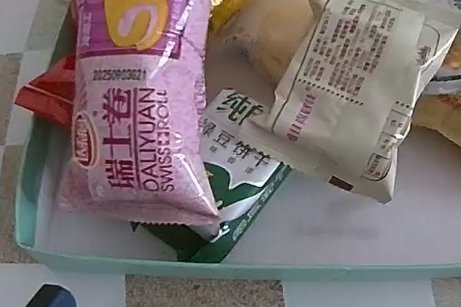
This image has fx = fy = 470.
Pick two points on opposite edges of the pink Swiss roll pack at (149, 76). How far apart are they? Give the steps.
Physical span: about 4.5 cm
Opposite edges: (76, 73), (204, 79)
Span in pixels = sqrt((204 - 76)^2 + (79 - 73)^2) = 128 px
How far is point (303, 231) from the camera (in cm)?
20.0
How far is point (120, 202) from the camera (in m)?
0.159
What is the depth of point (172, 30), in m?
0.149
